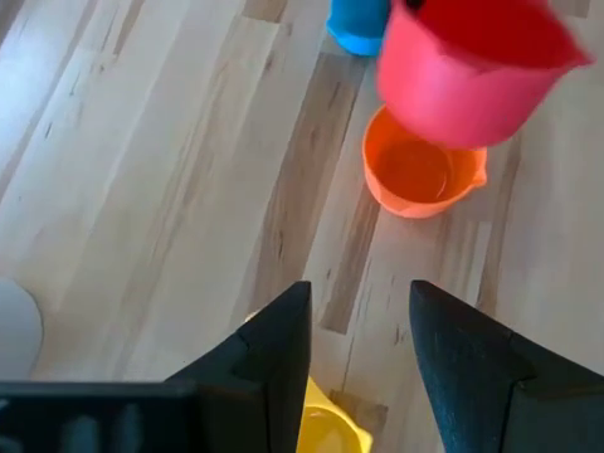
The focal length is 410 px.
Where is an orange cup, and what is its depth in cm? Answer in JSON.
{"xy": [422, 175], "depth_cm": 33.2}
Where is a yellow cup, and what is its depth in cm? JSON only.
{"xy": [332, 434], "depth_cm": 28.5}
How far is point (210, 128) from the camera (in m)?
0.352
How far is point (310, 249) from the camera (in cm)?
32.4
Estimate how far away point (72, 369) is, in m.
0.310
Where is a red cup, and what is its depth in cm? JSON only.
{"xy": [453, 55], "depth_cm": 14.7}
